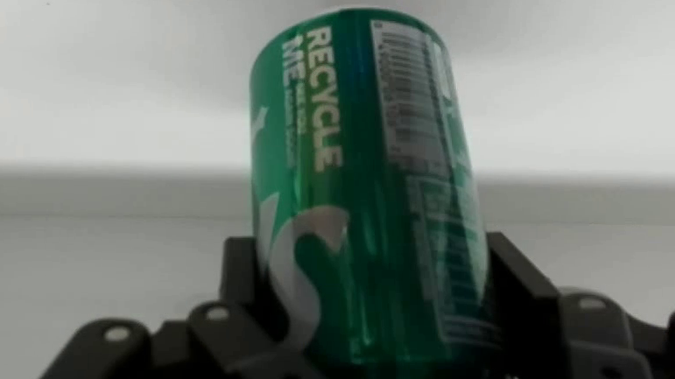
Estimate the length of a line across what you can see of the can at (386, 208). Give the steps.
Actual span ~ 5.3 cm
Edge pixels: (253, 225), (476, 198)
Apparent span = sqrt((476 - 253)**2 + (225 - 198)**2) = 225 px
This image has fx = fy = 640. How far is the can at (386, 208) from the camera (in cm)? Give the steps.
Distance = focal length * actual span / apparent span = 640 * 5.3 / 225 = 15.1 cm
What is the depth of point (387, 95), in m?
0.152
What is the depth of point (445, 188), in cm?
14.4
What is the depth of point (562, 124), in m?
0.362
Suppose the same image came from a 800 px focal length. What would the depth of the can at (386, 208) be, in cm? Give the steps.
Distance = focal length * actual span / apparent span = 800 * 5.3 / 225 = 18.8 cm
